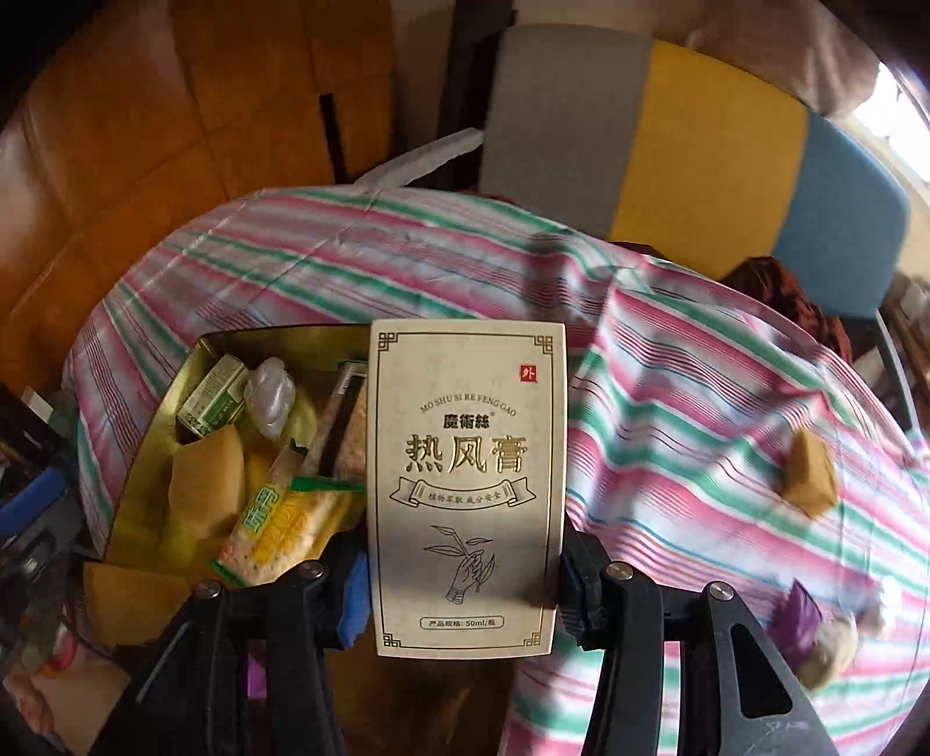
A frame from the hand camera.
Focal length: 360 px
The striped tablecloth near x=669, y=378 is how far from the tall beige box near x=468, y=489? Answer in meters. Somewhere around 0.248 meters.
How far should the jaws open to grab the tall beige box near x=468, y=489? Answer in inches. Somewhere near 2.1 inches.
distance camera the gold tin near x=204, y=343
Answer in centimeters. Estimated at 24.5 centimeters.
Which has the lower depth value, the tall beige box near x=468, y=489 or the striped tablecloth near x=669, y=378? Closer: the tall beige box
